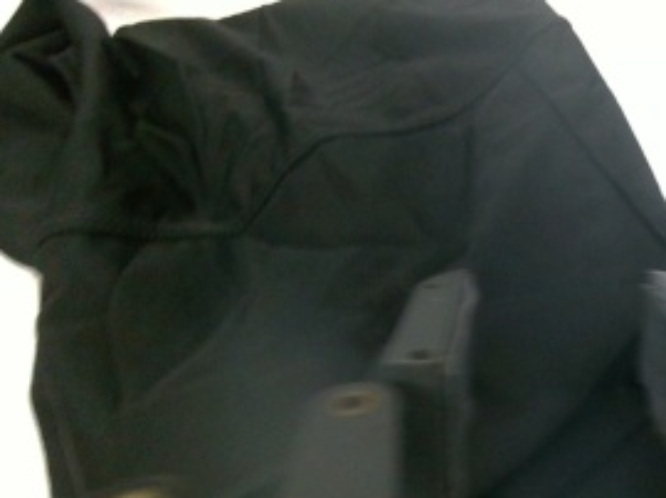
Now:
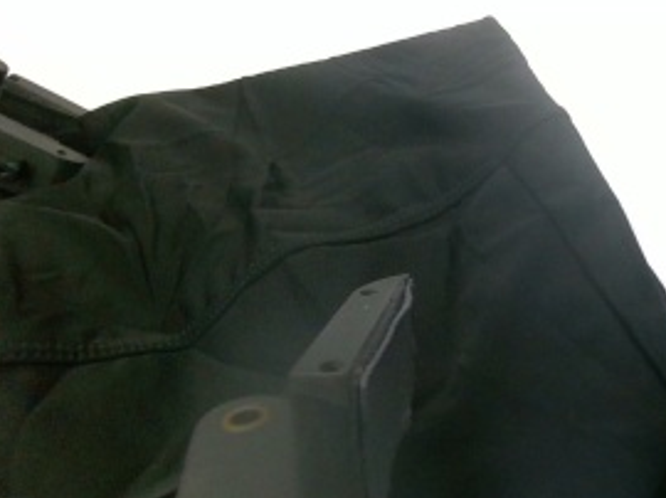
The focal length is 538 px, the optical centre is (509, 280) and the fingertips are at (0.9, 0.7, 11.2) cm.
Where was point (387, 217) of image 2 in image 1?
[408, 117]
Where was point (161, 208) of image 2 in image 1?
[207, 114]
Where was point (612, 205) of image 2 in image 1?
[609, 99]
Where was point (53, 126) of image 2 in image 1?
[84, 46]
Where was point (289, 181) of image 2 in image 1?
[314, 88]
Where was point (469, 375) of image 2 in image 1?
[488, 240]
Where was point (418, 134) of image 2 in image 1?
[431, 46]
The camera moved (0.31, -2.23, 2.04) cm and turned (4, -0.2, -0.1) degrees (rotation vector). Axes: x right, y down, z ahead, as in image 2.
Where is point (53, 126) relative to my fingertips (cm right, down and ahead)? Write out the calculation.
In image 1: (84, 46)
Lens distortion: small
With the camera's turn undone = (84, 46) rotated by (-4, 0.2, 0.1) degrees = (99, 89)
Disparity in x = 99 - 53 = 46 px
Pixels from centre = 99 - 509 = -410 px
Depth = (focal length * move right - pixels from centre * move ahead) / disparity = (538 * 0.31 - (-410) * 2.04) / 46 = (166.78 - (-836.4)) / 46 = 1003.18 / 46 = 21.8 cm
Right of the camera ≈ -18.7 cm
Down from the camera ≈ -6.3 cm
Offset = (right, down, depth) - fingertips = (-18.7, -6.3, 21.8) - (0.9, 0.7, 11.2) = (-19.6, -7.0, 10.6) cm
Is that point where the fingertips would close? no
